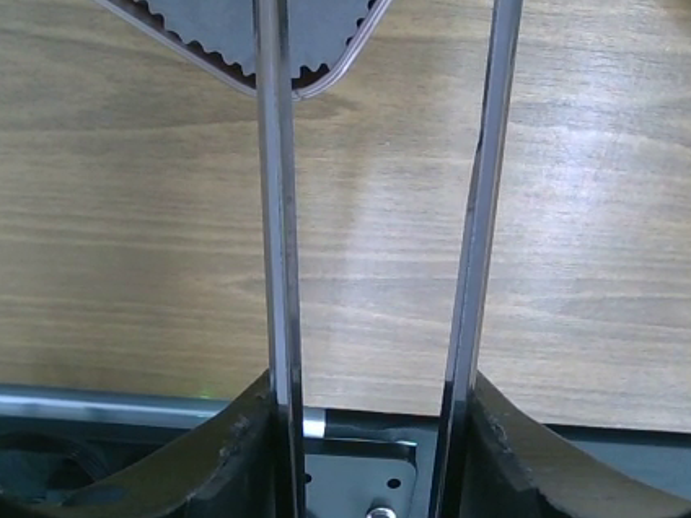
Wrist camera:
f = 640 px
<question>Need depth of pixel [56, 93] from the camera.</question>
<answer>From where the picture was taken, pixel [56, 93] is about 22.0 centimeters away.</answer>
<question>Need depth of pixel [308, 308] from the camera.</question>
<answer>From where the picture was taken, pixel [308, 308] is about 25.6 centimeters away.</answer>
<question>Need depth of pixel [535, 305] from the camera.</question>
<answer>From where the picture was taken, pixel [535, 305] is about 25.7 centimeters away.</answer>
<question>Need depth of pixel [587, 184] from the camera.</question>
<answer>From where the picture was taken, pixel [587, 184] is about 23.5 centimeters away.</answer>
